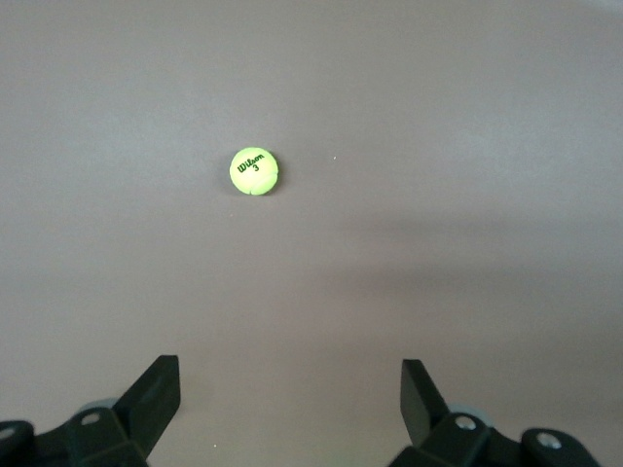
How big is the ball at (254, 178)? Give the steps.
True size ≈ 6.5 cm
Edge pixels: (254, 148), (254, 195)
Size in the image = 195 - 148 = 47 px
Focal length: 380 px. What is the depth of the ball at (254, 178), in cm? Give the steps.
Distance from the camera = focal length * true size / size in the image = 380 * 6.5 / 47 = 52.6 cm
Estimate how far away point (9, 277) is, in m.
0.597
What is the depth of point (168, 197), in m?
0.586
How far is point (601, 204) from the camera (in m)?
0.612
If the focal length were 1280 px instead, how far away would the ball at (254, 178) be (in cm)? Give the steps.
Distance from the camera = focal length * true size / size in the image = 1280 * 6.5 / 47 = 177.0 cm
